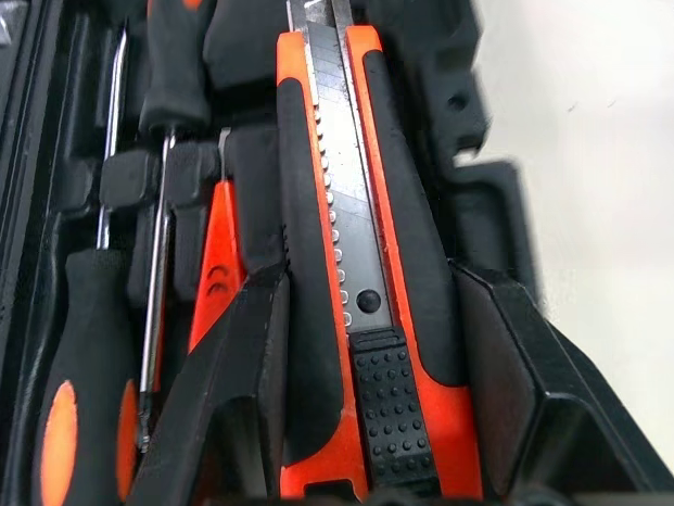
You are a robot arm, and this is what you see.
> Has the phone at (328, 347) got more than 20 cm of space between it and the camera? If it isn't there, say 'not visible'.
not visible
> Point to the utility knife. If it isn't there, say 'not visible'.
(360, 283)
